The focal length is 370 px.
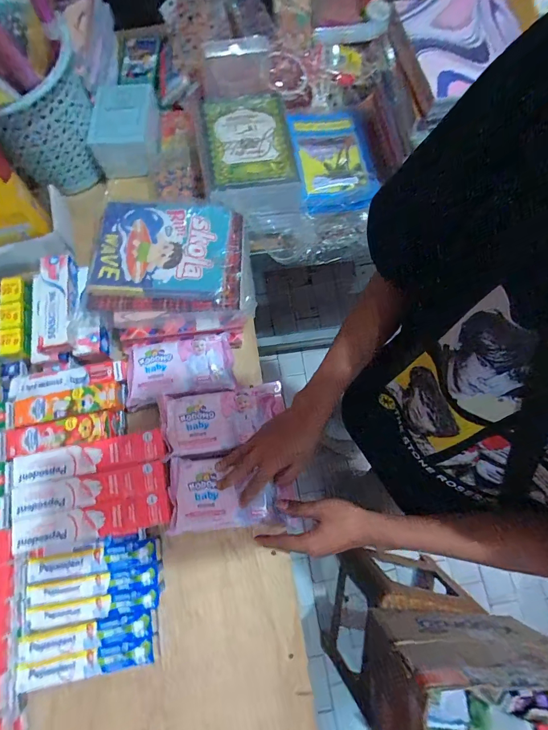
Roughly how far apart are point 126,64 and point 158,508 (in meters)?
0.970

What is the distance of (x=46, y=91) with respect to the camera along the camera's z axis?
577 millimetres

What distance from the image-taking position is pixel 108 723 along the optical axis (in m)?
0.533

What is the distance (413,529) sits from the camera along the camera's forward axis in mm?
450

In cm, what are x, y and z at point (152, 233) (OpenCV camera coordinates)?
(-19.8, -21.4, 59.8)

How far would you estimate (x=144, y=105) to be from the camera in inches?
27.83

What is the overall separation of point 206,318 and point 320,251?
0.268 m

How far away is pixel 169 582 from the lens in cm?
56.3

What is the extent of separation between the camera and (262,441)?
0.499 m

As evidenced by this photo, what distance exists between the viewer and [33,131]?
60.6 centimetres

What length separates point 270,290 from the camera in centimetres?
147.3

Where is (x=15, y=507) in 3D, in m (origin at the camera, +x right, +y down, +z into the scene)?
(-0.379, 0.208, 0.539)

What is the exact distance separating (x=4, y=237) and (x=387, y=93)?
700 mm

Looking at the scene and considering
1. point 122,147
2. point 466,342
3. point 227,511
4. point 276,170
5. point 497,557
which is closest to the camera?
point 466,342

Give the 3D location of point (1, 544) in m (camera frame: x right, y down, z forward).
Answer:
(-0.384, 0.253, 0.518)

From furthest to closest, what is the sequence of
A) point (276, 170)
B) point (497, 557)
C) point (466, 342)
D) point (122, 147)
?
point (122, 147) > point (276, 170) > point (497, 557) > point (466, 342)

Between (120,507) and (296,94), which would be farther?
(296,94)

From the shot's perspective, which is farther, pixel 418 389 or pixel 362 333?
pixel 362 333

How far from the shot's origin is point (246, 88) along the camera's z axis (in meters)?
0.688

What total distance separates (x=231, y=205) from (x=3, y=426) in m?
0.506

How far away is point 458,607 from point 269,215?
0.961 m

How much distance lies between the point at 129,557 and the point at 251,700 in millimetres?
268
